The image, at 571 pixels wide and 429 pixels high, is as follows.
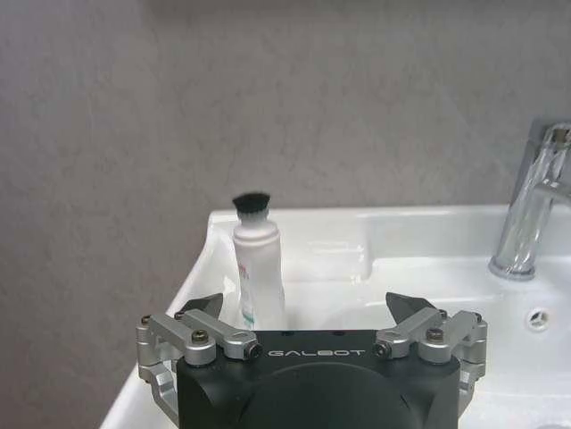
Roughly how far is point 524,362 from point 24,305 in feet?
2.310

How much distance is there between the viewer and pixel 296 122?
0.447 metres

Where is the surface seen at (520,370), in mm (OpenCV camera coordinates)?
(263, 168, 386)

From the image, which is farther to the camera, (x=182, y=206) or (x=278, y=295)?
(x=182, y=206)

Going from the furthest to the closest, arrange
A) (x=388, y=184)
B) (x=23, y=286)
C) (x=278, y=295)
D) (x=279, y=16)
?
(x=23, y=286) → (x=388, y=184) → (x=279, y=16) → (x=278, y=295)

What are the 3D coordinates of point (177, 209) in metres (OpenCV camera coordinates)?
(-0.151, -0.014, 0.492)

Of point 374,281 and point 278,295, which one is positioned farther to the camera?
point 374,281

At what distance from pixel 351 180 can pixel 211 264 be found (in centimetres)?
21.5

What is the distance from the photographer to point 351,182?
471mm

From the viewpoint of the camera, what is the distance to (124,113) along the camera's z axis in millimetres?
445

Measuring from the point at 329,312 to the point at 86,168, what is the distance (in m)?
0.373

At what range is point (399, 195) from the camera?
1.552 ft

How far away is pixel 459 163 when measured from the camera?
0.454 metres

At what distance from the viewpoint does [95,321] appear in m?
0.564

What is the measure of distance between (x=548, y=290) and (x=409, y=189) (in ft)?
0.648

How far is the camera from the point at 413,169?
460 millimetres

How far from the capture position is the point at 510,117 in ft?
1.419
